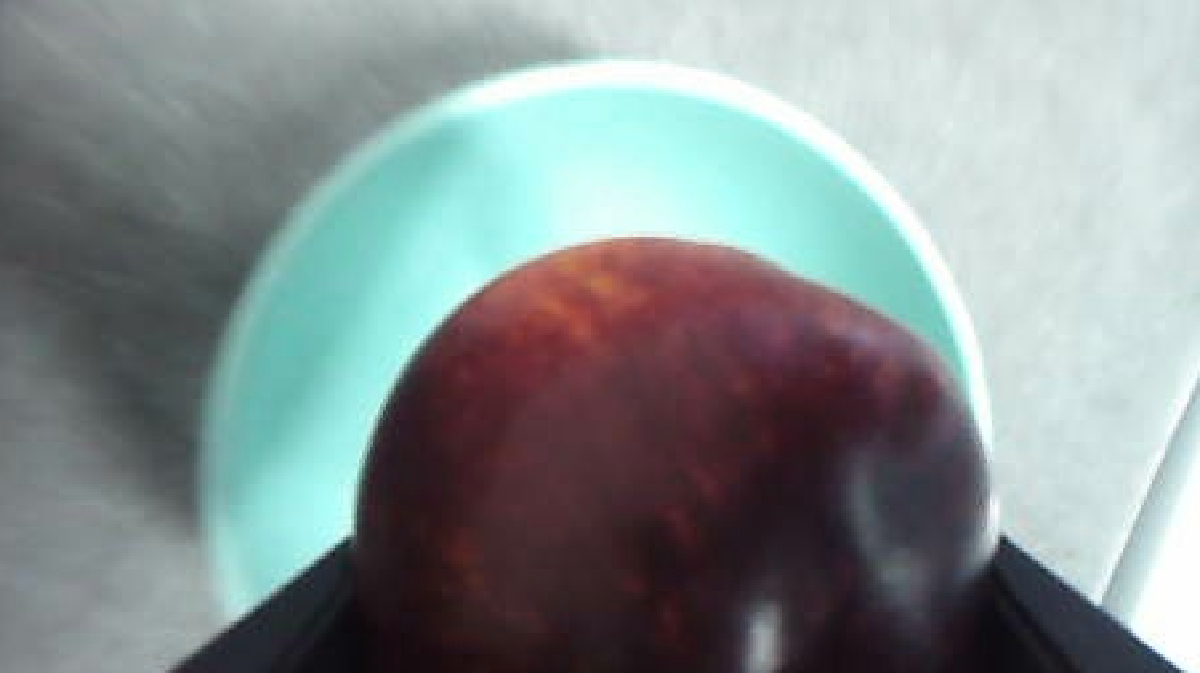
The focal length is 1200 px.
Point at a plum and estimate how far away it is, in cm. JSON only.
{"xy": [677, 559], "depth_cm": 9.0}
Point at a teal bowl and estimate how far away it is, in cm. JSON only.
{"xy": [312, 352], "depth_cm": 19.6}
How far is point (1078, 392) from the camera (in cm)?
27.1
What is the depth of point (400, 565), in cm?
9.9
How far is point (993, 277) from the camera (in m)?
0.269
